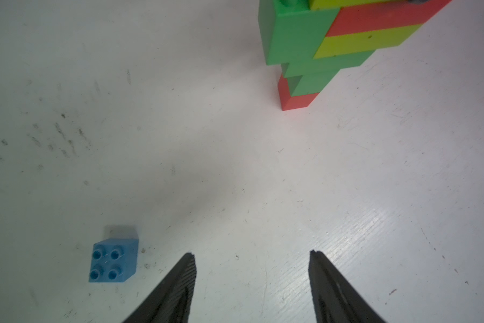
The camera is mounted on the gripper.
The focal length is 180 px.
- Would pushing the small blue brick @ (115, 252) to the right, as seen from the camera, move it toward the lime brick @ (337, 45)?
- Yes.
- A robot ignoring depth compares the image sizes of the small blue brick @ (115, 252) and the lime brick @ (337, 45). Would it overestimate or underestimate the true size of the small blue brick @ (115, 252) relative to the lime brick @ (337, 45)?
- Underestimate.
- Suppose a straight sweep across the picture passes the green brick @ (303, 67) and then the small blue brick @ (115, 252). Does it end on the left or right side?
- Left.
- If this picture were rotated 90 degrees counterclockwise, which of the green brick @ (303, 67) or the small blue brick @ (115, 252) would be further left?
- The green brick.
